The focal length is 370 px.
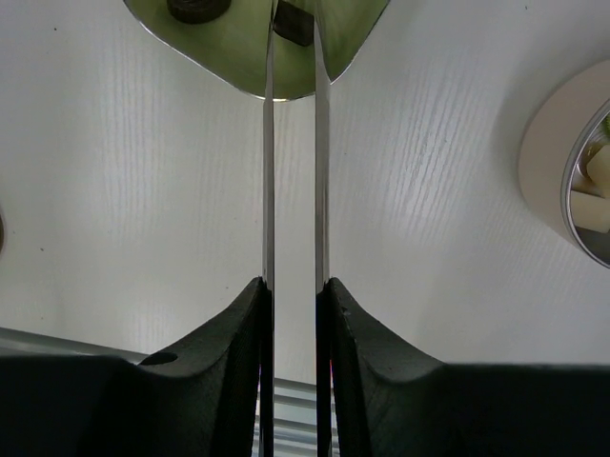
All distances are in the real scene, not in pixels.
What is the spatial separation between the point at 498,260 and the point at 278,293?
167 millimetres

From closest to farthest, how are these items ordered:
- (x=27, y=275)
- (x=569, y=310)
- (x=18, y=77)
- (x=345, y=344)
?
(x=345, y=344) → (x=18, y=77) → (x=569, y=310) → (x=27, y=275)

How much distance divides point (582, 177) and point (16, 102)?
1.257 feet

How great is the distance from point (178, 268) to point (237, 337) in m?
0.228

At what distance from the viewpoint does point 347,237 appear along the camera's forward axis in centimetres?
27.5

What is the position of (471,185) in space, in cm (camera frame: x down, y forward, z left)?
(-3.2, 25.4, -11.4)

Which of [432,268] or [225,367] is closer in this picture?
[225,367]

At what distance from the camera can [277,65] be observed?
0.224 m

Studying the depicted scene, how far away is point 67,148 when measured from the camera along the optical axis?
0.870 feet

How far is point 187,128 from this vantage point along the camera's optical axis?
0.832 feet

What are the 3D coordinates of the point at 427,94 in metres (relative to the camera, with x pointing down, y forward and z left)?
(-0.086, 0.234, -0.077)

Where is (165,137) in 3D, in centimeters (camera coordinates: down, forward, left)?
(-6.5, 25.7, 9.6)

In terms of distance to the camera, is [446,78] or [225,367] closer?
[225,367]

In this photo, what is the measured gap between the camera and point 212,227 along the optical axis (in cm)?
28.1

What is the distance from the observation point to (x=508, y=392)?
0.032m

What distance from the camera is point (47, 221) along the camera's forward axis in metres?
0.289

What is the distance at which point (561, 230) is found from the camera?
0.211 metres

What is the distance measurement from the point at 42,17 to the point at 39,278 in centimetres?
20.0

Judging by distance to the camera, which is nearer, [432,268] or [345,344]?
[345,344]

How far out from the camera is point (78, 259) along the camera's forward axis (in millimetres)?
301

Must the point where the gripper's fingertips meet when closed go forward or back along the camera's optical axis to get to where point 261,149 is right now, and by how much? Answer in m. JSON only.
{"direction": "forward", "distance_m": 0.106}

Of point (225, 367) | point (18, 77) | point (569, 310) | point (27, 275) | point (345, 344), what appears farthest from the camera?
point (27, 275)

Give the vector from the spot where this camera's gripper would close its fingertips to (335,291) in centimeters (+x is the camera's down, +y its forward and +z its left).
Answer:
(0.0, -2.7, -1.4)

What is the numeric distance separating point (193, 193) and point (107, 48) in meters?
0.107

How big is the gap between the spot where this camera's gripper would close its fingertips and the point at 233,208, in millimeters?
139

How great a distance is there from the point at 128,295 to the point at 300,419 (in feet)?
0.636

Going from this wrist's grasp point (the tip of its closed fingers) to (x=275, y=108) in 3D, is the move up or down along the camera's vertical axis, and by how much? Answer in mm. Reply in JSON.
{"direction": "up", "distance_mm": 101}
